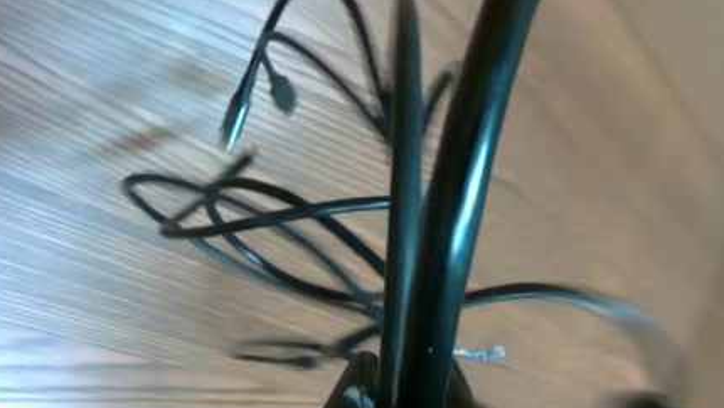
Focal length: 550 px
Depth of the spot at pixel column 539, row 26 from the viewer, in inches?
approx. 22.1 in
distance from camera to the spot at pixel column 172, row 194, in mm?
approx. 409 mm
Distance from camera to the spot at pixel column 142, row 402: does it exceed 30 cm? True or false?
true
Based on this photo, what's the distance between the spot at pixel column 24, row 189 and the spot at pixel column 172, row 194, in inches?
approx. 3.5 in
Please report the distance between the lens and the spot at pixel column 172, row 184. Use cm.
approx. 40.7 cm
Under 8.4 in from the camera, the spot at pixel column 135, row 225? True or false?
false
